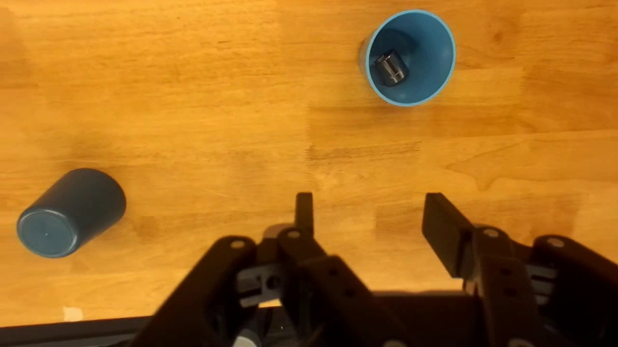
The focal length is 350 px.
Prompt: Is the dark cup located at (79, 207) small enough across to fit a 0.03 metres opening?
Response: no

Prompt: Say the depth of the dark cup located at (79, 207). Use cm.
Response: 33.9 centimetres

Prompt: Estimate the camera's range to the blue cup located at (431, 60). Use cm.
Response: 32.6 centimetres

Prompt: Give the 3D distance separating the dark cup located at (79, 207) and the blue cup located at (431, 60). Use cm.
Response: 35.9 centimetres

